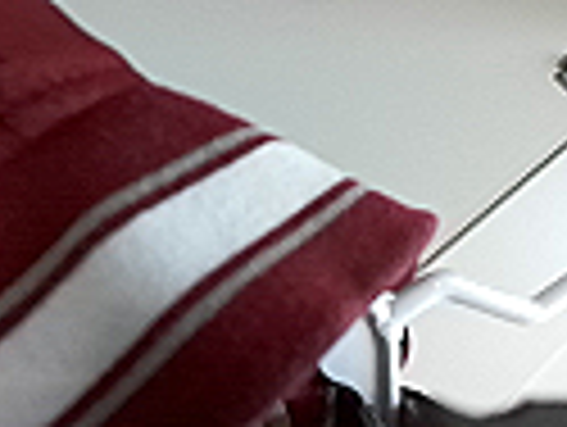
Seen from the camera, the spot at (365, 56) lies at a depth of 13 inches.
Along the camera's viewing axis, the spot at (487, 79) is 14 inches out.
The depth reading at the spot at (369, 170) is 12 inches.
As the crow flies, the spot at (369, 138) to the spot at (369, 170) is 1 inch.
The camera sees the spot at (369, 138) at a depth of 13 inches.
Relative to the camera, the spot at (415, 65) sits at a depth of 14 inches.
